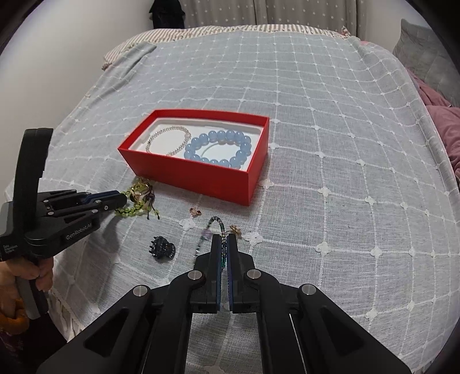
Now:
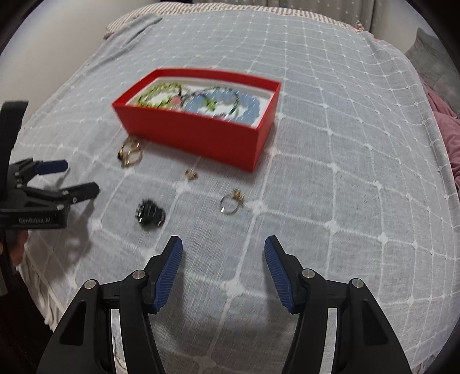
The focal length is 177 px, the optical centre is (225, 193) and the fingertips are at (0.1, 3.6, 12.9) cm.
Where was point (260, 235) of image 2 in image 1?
[257, 262]
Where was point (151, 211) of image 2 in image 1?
[163, 245]
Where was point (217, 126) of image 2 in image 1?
[214, 170]
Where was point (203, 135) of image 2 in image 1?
[202, 177]
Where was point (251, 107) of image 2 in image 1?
[243, 145]
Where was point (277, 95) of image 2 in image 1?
[266, 129]
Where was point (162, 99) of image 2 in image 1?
[163, 141]
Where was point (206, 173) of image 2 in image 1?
[208, 210]
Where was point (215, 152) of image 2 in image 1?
[214, 191]
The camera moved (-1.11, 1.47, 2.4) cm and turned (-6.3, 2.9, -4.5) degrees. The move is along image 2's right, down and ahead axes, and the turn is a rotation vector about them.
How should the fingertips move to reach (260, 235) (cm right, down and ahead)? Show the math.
In image 1: (257, 262)
Lens distortion: small
Without the rotation = (257, 262) rotated by (6.3, -2.9, 4.5) degrees = (242, 242)
Disparity in x = 242 − 260 = -18 px
Pixels from centre = 242 − 225 = 17 px
Depth = (focal length × move right − pixels from centre × move ahead) / disparity = (177 × (-1.11) − 17 × 2.4) / (-18) = (-196.47 − 40.8) / (-18) = -237.27 / (-18) = 13.2 cm
Right of the camera = (x − centre x) × depth / focal length = (260 − 225) × 13.2 / 177 = 2.6 cm
Down from the camera = (y − centre y) × depth / focal length = (235 − 193) × 13.2 / 177 = 3.1 cm
Offset = (right, down, depth) − fingertips = (2.6, 3.1, 13.2) − (0.1, 3.6, 12.9) = (2.5, -0.5, 0.3) cm
Is that point where the fingertips would close? maybe
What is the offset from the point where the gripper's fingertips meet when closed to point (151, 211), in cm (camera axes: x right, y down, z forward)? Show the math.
In image 1: (163, 245)
Lens distortion: too large to triangulate
Depth by eye ≈ 14.3 cm
Right of the camera ≈ -6.4 cm
Down from the camera ≈ 1.5 cm
Offset = (right, down, depth) − fingertips = (-6.4, 1.5, 14.3) − (0.1, 3.6, 12.9) = (-6.5, -2.1, 1.4) cm
Is that point where the fingertips would close? no
